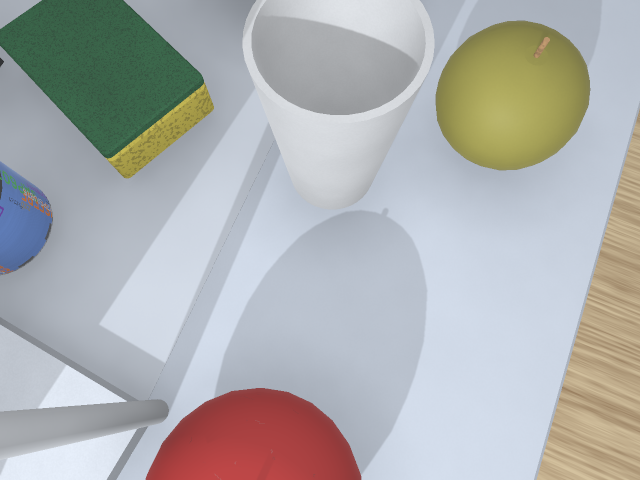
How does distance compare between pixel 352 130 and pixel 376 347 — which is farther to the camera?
pixel 376 347

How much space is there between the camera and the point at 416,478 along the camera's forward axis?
0.22 m

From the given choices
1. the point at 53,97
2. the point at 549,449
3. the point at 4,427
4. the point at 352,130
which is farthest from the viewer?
the point at 549,449

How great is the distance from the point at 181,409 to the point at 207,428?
7.0cm

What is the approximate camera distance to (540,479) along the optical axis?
76.8 centimetres

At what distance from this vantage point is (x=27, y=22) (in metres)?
0.26

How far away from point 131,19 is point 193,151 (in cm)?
7.5

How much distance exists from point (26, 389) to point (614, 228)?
37.26 inches

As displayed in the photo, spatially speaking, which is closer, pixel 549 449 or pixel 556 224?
pixel 556 224

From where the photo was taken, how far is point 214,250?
0.25m

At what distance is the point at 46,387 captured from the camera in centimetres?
22.1

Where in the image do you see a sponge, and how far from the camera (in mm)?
(109,76), 248 mm

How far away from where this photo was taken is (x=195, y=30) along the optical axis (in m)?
0.29

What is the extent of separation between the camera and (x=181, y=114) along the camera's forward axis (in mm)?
257

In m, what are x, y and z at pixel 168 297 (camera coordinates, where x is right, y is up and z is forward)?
(-0.077, -0.029, 0.247)

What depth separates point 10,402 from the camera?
0.719 feet

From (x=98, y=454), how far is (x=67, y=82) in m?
0.18

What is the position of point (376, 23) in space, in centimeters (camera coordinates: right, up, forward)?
(2.2, 8.5, 19.1)
